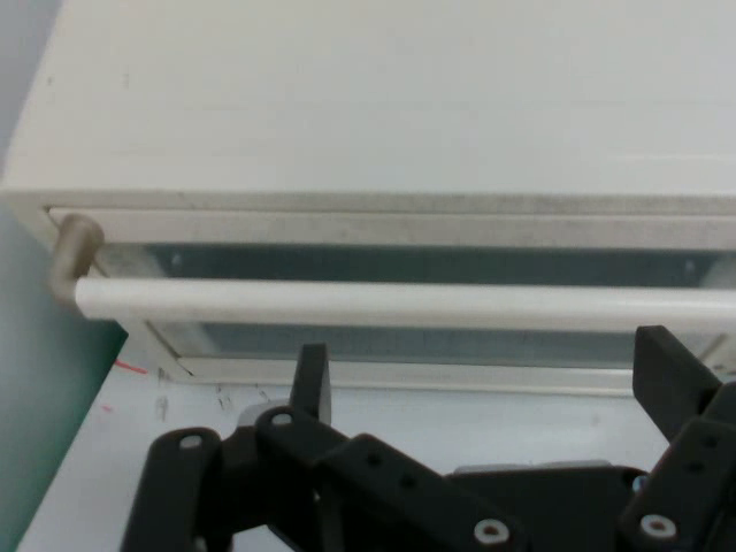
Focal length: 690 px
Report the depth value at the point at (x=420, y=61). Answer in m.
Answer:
0.36
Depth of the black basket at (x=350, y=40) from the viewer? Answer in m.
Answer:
not in the image
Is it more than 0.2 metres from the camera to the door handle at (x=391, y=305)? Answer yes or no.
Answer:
yes
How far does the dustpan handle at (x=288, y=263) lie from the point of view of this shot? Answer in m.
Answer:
not in frame
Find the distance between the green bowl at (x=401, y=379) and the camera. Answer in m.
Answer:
not in this picture
